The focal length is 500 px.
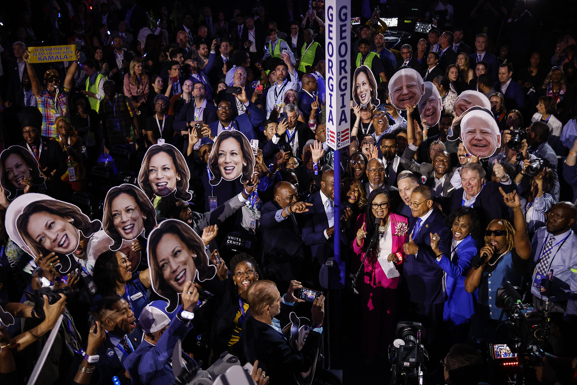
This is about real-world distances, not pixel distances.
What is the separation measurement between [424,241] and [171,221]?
2.31 meters

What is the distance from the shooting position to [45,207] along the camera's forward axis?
456 cm

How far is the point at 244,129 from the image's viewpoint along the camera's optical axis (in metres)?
6.82

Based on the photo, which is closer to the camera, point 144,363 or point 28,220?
point 144,363

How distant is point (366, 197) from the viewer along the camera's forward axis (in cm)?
545

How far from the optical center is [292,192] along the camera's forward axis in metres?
5.02

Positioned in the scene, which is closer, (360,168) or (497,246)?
(497,246)

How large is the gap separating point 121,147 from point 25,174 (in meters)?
1.83

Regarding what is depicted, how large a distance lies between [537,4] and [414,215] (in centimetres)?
981

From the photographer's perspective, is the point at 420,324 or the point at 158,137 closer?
the point at 420,324

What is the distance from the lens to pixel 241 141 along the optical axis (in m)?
5.54

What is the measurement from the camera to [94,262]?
15.4 feet

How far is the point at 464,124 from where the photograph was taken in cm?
566

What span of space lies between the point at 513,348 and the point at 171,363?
251 centimetres

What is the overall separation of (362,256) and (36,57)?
5.08 metres

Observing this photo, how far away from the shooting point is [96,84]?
29.3 ft

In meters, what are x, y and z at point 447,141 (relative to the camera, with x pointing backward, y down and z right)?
(-6.36, -0.64, 2.03)

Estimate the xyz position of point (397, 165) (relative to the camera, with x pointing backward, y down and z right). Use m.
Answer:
(-6.02, -0.32, 1.31)

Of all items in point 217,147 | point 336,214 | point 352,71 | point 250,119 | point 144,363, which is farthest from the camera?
point 352,71

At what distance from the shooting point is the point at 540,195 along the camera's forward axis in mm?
5164

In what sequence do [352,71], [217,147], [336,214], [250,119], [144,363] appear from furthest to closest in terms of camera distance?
[352,71]
[250,119]
[217,147]
[336,214]
[144,363]

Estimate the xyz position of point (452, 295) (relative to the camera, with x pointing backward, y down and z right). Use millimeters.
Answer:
(-4594, 947, 1503)

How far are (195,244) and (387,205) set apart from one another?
1.84 metres
